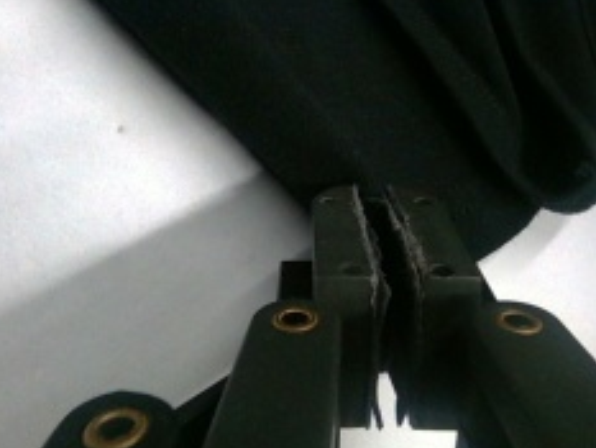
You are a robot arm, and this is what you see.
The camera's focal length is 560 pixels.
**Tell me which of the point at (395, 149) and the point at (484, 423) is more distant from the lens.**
the point at (395, 149)

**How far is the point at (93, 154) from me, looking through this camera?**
0.105 m

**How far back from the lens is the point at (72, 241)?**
0.101 m

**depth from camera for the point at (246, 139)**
0.099 m

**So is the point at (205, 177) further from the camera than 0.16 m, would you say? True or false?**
false

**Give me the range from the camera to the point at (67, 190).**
0.102 m

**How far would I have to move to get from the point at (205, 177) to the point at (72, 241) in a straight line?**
0.028 m

